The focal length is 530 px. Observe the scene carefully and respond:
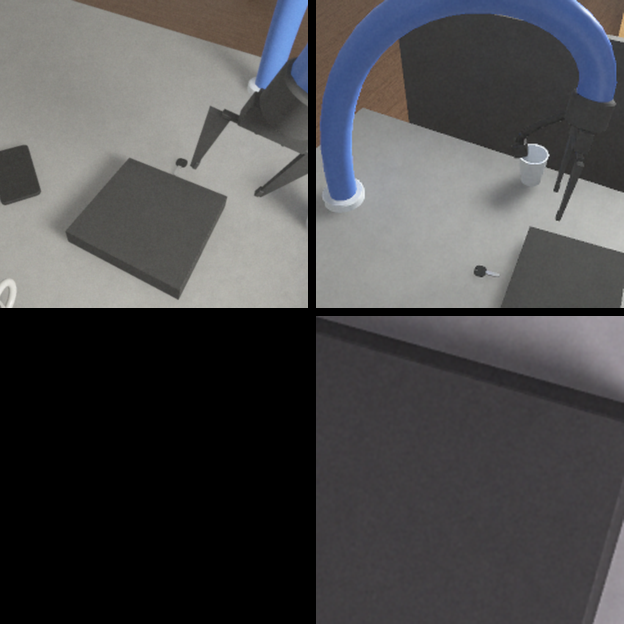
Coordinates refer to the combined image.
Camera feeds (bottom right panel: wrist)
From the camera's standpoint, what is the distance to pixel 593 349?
0.630 feet

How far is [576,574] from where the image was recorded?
182mm

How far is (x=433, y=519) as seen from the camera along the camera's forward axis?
8.06 inches

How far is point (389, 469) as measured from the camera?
208 millimetres

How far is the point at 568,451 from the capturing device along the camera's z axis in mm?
173

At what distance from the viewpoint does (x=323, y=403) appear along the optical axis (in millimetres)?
215
